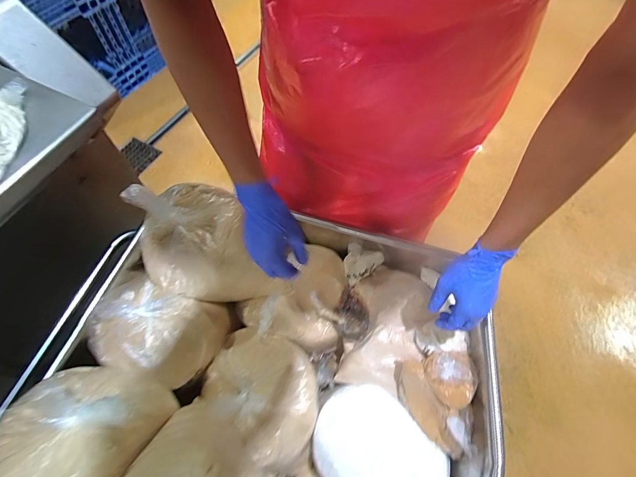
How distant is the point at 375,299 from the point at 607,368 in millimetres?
1192

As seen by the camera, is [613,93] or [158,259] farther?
[158,259]

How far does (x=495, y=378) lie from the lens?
0.529 metres

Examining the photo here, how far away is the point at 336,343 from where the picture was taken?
74.1cm

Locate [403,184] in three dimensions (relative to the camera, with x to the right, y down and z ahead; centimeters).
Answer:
(14.3, -9.1, 56.0)

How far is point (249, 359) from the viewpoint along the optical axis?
0.654m

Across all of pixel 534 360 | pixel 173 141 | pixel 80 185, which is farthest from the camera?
pixel 173 141

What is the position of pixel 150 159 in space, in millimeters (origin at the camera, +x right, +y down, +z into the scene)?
(-880, -412, 1755)

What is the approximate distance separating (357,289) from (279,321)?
6.77 inches

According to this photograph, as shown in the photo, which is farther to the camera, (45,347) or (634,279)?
(634,279)

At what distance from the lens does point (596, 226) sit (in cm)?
162.9

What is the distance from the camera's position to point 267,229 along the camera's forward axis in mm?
478

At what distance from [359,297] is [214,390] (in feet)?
1.072

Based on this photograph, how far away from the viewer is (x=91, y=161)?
0.892 m

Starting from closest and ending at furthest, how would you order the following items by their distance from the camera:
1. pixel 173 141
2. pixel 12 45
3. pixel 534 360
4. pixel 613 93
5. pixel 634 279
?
pixel 613 93 → pixel 12 45 → pixel 534 360 → pixel 634 279 → pixel 173 141

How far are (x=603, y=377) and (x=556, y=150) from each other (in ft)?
4.470

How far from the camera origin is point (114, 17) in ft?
5.744

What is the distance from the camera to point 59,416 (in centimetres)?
47.7

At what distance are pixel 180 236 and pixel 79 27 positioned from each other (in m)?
1.685

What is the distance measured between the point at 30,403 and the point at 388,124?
641mm

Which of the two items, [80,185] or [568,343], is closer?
[80,185]

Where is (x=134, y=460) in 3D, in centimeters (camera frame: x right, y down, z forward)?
(-25.7, 31.2, 46.9)

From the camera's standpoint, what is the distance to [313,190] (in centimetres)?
65.4
